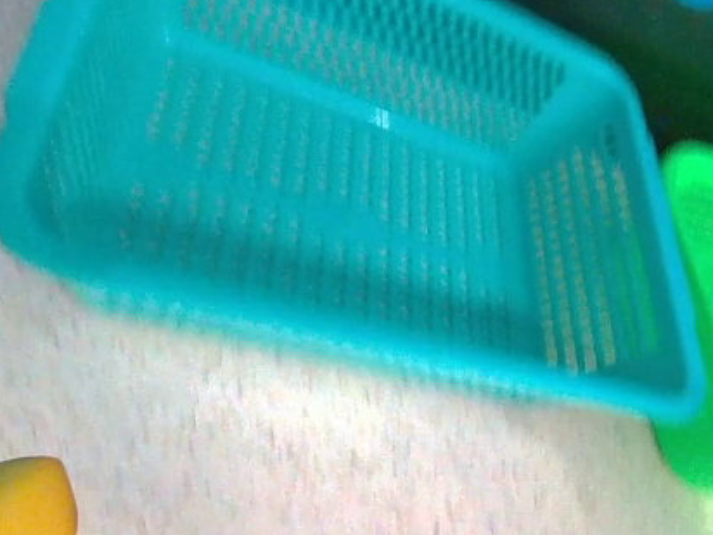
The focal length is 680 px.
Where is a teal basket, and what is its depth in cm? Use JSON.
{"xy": [281, 134], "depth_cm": 43.3}
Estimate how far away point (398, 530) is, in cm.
35.1
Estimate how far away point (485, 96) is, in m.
0.487
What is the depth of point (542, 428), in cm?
43.0
